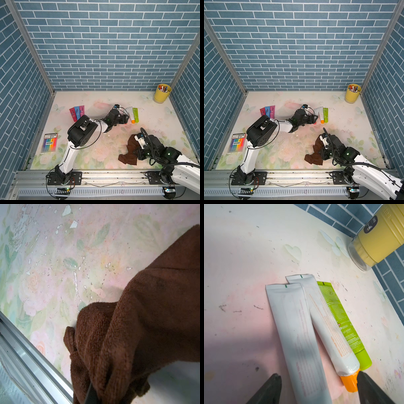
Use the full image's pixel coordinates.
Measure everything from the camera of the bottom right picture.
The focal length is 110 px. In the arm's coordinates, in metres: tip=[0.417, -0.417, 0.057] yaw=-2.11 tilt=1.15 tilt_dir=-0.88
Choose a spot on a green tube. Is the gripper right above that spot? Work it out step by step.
Green tube: at (339, 316)
Spot straight below the gripper: (301, 374)
Error right in the image ≈ 0.060 m
Error up in the image ≈ 0.080 m
Image right, in the arm's axes = (cos(yaw), sin(yaw)) = (cos(-2.11), sin(-2.11)) = (-0.513, -0.858)
Image up, in the arm's axes = (-sin(yaw), cos(yaw)) = (0.858, -0.513)
Move = error right * image right + error up * image up = 0.060 * (-0.513, -0.858) + 0.080 * (0.858, -0.513) = (0.038, -0.093) m
New position = tip + move = (0.417, -0.417) + (0.038, -0.093) = (0.455, -0.510) m
Length of the move = sqrt(0.038^2 + (-0.093)^2) = 0.100 m
Lined up (within 0.02 m)? 0.100 >= 0.02, so no
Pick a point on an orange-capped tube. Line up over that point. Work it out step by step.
Orange-capped tube: at (328, 328)
Spot straight below the gripper: (301, 374)
Error right in the image ≈ 0.031 m
Error up in the image ≈ 0.053 m
Image right, in the arm's axes = (cos(yaw), sin(yaw)) = (cos(-2.11), sin(-2.11)) = (-0.513, -0.858)
Image up, in the arm's axes = (-sin(yaw), cos(yaw)) = (0.858, -0.513)
Move = error right * image right + error up * image up = 0.031 * (-0.513, -0.858) + 0.053 * (0.858, -0.513) = (0.030, -0.054) m
New position = tip + move = (0.417, -0.417) + (0.030, -0.054) = (0.447, -0.471) m
Length of the move = sqrt(0.030^2 + (-0.054)^2) = 0.062 m
Already lined up (within 0.02 m)? 0.062 >= 0.02, so no
